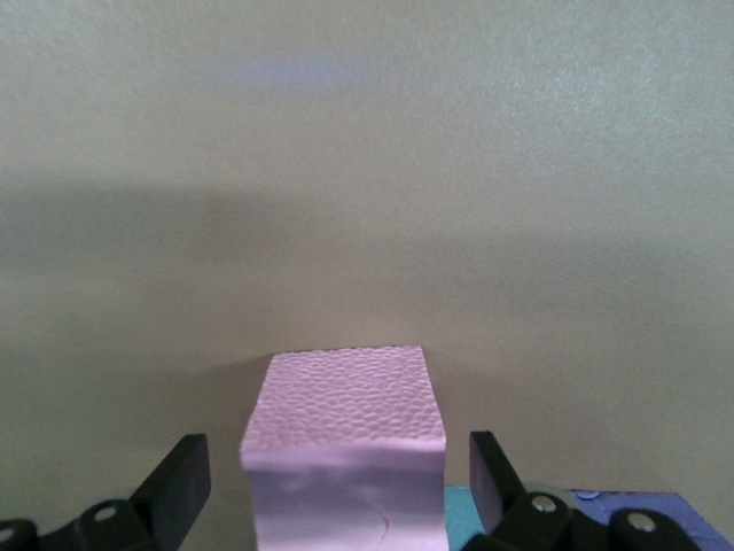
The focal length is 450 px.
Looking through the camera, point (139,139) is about 157 millimeters away.
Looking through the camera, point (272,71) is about 151 millimeters away.
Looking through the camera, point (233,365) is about 183 millimeters away.
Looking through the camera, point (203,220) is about 166 millimeters away.
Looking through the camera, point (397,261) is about 170 millimeters away.
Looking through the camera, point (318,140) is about 158 millimeters away.
